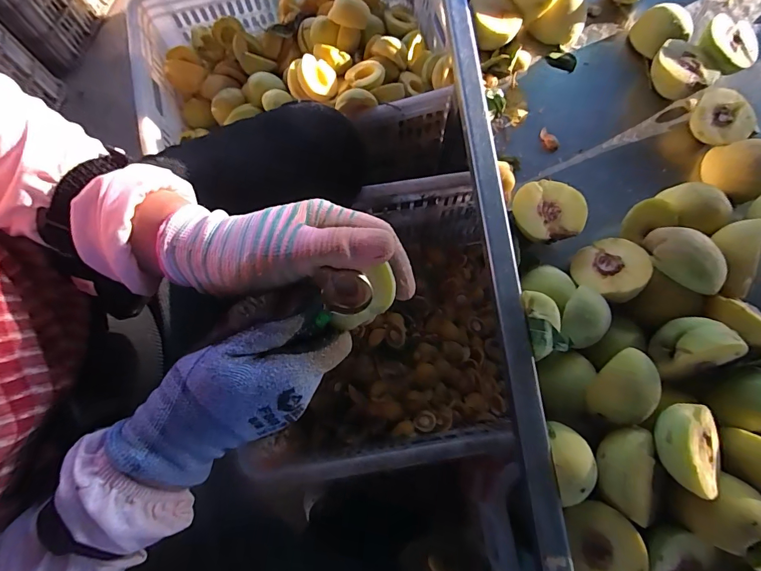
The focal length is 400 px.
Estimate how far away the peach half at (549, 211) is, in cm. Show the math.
Opposite edges: (510, 210), (587, 210)
Actual size ~ 7.5 cm
Size in pixels = 587 - 510 = 77 px
Distance from the camera = focal length * actual size / size in pixels = 400 * 7.5 / 77 = 39.0 cm
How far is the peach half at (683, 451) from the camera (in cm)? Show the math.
Opposite edges: (696, 403), (703, 499)
Actual size ~ 7.2 cm
Size in pixels = sqrt((703 - 696)**2 + (499 - 403)**2) = 96 px
Distance from the camera = focal length * actual size / size in pixels = 400 * 7.2 / 96 = 30.0 cm
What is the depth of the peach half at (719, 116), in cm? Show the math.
Opposite edges: (688, 121), (757, 121)
Actual size ~ 7.2 cm
Size in pixels = 757 - 688 = 69 px
Distance from the camera = focal length * actual size / size in pixels = 400 * 7.2 / 69 = 41.7 cm
